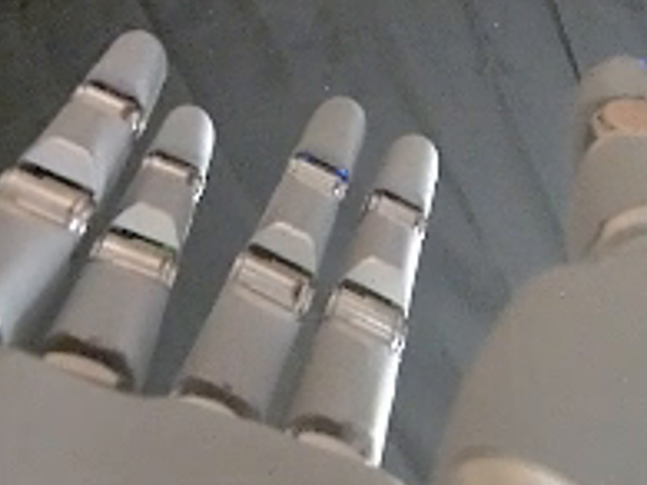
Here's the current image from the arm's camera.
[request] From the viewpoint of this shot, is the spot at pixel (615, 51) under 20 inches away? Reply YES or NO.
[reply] NO
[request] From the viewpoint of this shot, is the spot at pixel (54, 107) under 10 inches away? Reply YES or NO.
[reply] NO
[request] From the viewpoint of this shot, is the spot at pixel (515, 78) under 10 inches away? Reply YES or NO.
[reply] NO
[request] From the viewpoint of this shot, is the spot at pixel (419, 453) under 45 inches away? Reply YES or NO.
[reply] YES
